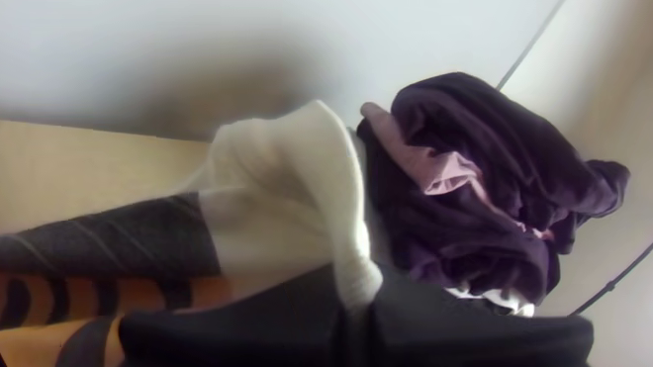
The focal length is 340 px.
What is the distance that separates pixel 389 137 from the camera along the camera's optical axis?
1.034 feet

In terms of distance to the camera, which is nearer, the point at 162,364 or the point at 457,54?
the point at 162,364

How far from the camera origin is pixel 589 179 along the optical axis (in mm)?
262

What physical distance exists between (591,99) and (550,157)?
107.5 centimetres

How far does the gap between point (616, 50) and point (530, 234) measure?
42.73 inches

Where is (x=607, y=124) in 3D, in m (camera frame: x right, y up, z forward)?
(1.256, 0.265, 1.132)

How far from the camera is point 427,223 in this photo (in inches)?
10.49

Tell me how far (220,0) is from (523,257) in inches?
18.07

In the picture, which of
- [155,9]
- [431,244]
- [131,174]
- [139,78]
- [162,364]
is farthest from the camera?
[139,78]

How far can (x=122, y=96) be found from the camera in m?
0.42

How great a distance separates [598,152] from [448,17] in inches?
46.12

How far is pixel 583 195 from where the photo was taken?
265mm

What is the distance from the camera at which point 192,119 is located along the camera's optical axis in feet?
1.64

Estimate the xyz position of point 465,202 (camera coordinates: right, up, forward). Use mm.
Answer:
(119, -17, 276)

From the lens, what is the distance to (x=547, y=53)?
701mm

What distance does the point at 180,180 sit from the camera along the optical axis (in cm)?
33.5

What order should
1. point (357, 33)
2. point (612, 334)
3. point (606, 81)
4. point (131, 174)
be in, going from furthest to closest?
point (606, 81) → point (612, 334) → point (357, 33) → point (131, 174)

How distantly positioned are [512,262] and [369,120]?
21.2cm

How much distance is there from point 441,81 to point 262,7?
0.26 meters

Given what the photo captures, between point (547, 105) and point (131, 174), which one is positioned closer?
point (131, 174)

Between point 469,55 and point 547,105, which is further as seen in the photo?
point 547,105

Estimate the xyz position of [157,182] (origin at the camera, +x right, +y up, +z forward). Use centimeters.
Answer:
(-17.1, 0.0, 31.6)

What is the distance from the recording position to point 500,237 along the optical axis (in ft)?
0.85
